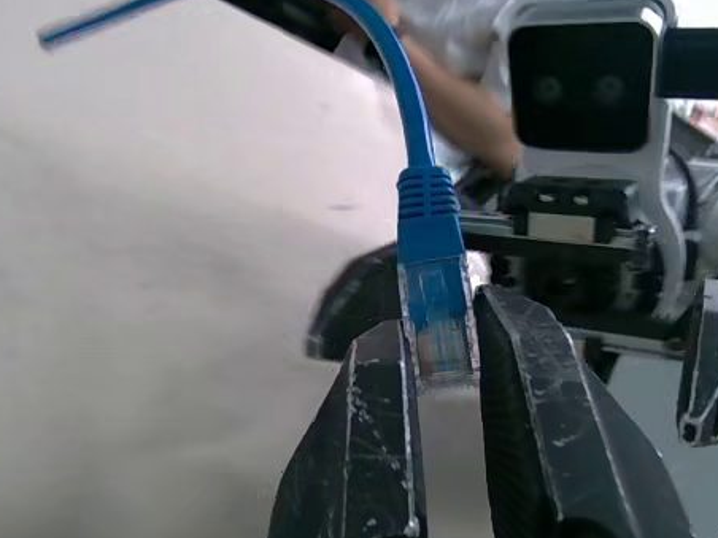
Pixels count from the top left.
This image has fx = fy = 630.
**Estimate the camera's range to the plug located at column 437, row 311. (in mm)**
Around 100 mm.

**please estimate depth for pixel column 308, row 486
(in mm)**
Roughly 63 mm.

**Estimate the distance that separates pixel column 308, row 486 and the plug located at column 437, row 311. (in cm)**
Just about 4.3 cm.

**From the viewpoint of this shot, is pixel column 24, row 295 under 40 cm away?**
yes

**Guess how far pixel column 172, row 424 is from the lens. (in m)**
0.188 m, roughly.

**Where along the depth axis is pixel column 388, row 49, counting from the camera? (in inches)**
Depth: 5.5 in.

